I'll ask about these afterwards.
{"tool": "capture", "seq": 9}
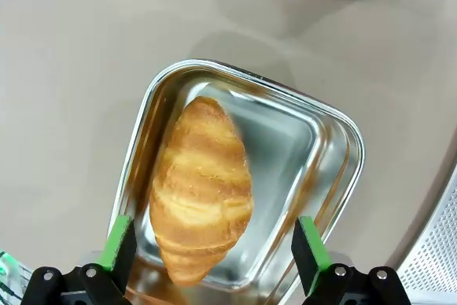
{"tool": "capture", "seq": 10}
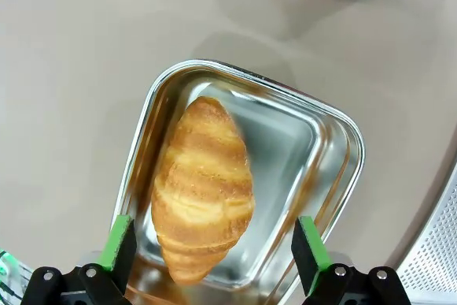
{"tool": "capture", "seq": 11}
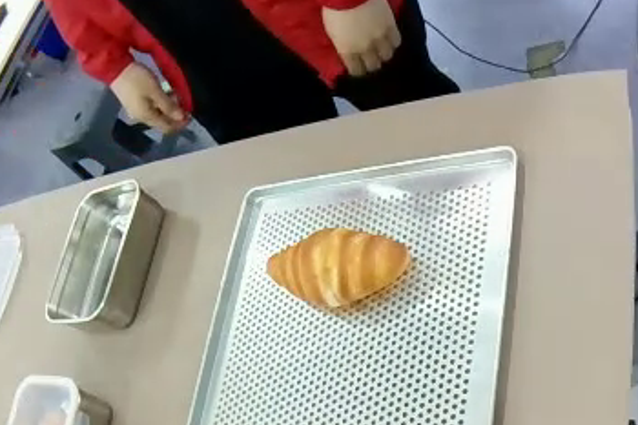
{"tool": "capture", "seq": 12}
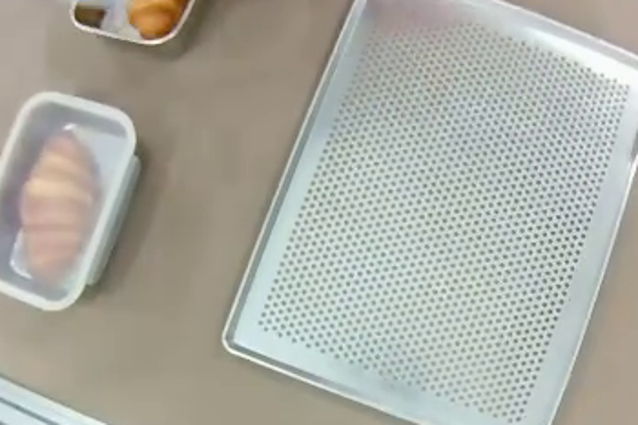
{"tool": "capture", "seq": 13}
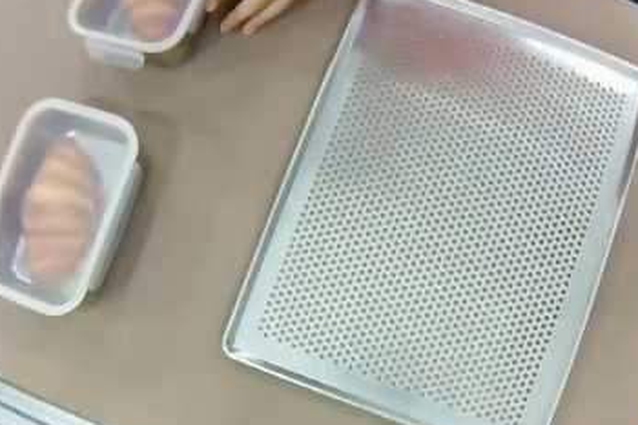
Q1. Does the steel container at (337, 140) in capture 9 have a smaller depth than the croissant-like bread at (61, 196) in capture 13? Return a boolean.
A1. True

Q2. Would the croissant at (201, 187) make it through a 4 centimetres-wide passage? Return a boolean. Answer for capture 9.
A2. False

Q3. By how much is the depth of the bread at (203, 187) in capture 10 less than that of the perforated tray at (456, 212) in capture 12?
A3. 42.3 centimetres

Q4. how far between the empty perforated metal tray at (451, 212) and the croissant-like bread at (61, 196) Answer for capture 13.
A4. About 36.9 centimetres

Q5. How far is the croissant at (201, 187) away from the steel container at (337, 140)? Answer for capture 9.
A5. About 9.5 centimetres

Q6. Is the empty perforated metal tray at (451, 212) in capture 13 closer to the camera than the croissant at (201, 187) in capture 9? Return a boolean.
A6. False

